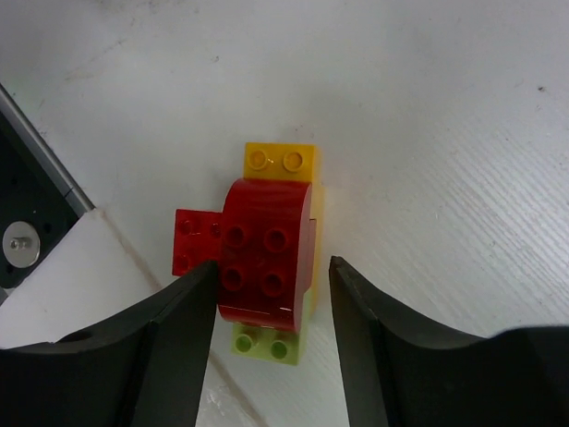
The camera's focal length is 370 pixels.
[INFO] line length the spot at (549,213) to the red brick located at (266,244): 0.133 m
[INFO] line length the spot at (564,229) to the spot at (469,122): 0.065 m
[INFO] line length the spot at (321,123) to the spot at (252,75): 0.048 m
[INFO] line length the spot at (383,128) to the spot at (163,114): 0.125 m
[INFO] camera depth of the red brick located at (266,244): 0.134 m
[INFO] sensor-to-spot at (163,114) distance: 0.214 m
[INFO] viewer distance to the spot at (469,122): 0.174 m
